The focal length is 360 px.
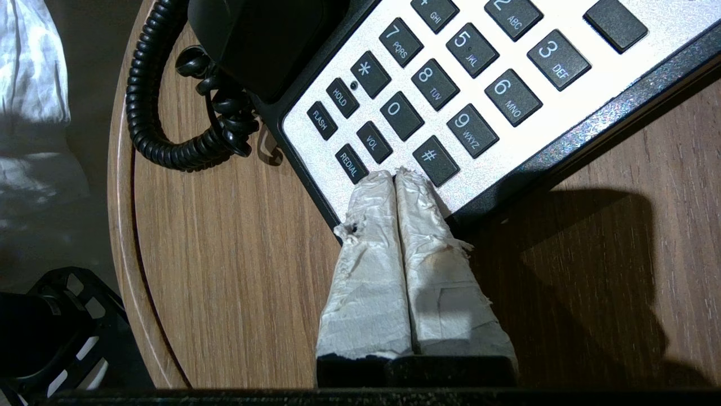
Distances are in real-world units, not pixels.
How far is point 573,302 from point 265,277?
148mm

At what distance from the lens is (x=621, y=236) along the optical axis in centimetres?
13.2

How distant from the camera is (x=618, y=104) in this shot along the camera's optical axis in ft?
0.310

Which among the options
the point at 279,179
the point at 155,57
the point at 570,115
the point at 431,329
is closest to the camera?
the point at 431,329

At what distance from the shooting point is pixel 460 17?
0.113 m

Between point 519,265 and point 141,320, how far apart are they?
0.753 ft

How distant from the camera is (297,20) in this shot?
130 millimetres

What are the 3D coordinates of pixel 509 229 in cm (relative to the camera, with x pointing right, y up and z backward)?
(6.0, -1.0, -14.7)

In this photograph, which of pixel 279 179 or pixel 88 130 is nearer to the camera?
pixel 279 179

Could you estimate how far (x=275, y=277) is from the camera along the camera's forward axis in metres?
0.197

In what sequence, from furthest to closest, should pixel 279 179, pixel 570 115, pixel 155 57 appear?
pixel 155 57 > pixel 279 179 > pixel 570 115

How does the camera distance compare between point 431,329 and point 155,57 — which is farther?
point 155,57

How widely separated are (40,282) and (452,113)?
57.2 centimetres

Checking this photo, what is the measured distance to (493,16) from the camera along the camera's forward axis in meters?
0.108

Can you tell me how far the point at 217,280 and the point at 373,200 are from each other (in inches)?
5.88

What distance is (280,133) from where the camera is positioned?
15.8 cm

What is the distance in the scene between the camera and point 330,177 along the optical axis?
146 millimetres

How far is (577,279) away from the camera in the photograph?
5.41 inches

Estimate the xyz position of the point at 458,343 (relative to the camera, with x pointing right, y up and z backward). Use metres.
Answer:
(0.019, -0.027, -0.071)

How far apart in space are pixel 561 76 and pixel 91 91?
17.80 inches

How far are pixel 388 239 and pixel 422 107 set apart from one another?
0.055 m

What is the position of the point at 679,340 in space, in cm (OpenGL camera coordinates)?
(11.1, -4.7, -12.4)

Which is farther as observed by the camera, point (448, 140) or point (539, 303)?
point (539, 303)
